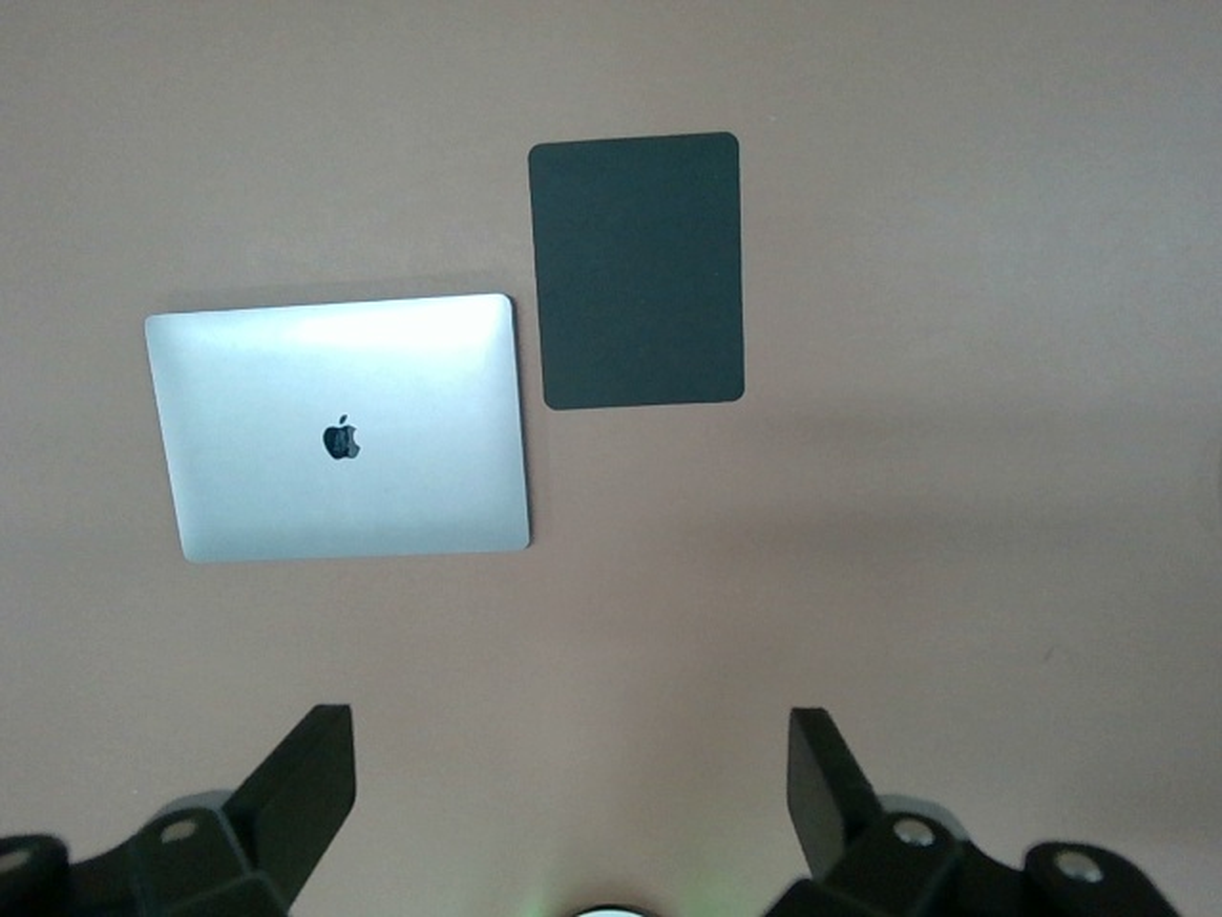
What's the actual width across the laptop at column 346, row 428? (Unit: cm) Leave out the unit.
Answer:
21.4
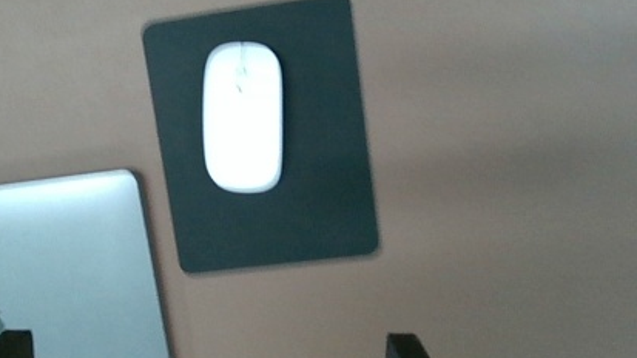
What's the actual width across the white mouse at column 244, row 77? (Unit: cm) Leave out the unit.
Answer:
5.9
